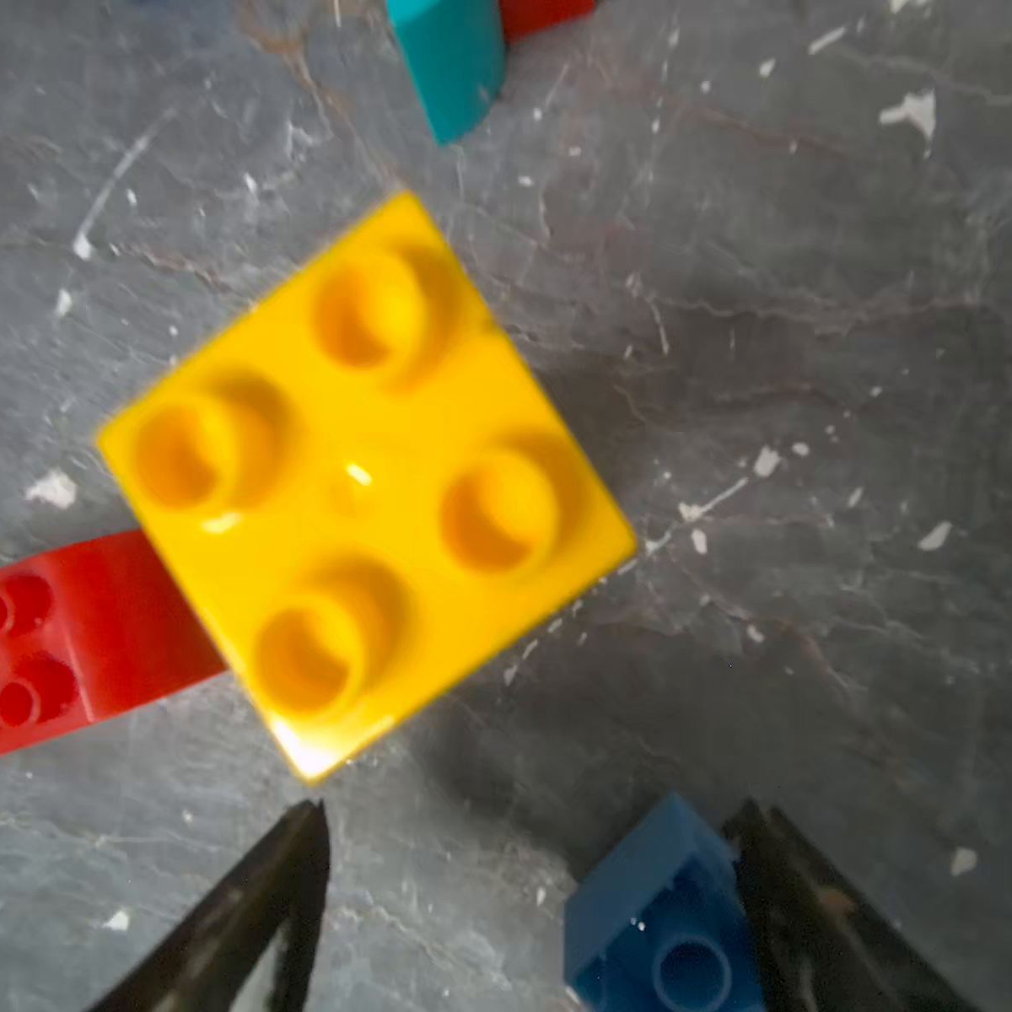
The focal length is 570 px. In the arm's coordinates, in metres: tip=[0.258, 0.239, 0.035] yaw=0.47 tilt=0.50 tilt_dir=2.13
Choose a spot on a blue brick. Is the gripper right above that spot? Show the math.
Blue brick: at (648, 920)
Spot straight below the gripper: (551, 771)
Gap right in the picture ≈ 0.017 m
Gap up in the picture ≈ -0.014 m
Picture right, in the arm's axes = (cos(yaw), sin(yaw)) = (cos(0.47), sin(0.47)) = (0.892, 0.453)
Picture up, in the arm's axes = (-sin(yaw), cos(yaw)) = (-0.453, 0.892)
Move = gap right · picture right + gap up · picture up = 0.017 · (0.892, 0.453) + (-0.014) · (-0.453, 0.892) = (0.022, -0.005) m
Target = tip + move = (0.258, 0.239) + (0.022, -0.005) = (0.280, 0.234) m
Length of the move = √(0.022² + (-0.005)²) = 0.023 m
Lined up (within 0.02 m)? 0.023 ≥ 0.02, so no
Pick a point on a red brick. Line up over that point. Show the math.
Red brick: at (26, 658)
Spot straight below the gripper: (551, 771)
Gap right in the picture ≈ -0.097 m
Gap up in the picture ≈ 0.023 m
Picture right, in the arm's axes = (cos(yaw), sin(yaw)) = (cos(0.47), sin(0.47)) = (0.892, 0.453)
Picture up, in the arm's axes = (-sin(yaw), cos(yaw)) = (-0.453, 0.892)
Move = gap right · picture right + gap up · picture up = -0.097 · (0.892, 0.453) + 0.023 · (-0.453, 0.892) = (-0.097, -0.023) m
Target = tip + move = (0.258, 0.239) + (-0.097, -0.023) = (0.161, 0.216) m
Length of the move = √((-0.097)² + (-0.023)²) = 0.100 m
Lined up before moving (within 0.02 m)? 0.100 ≥ 0.02, so no
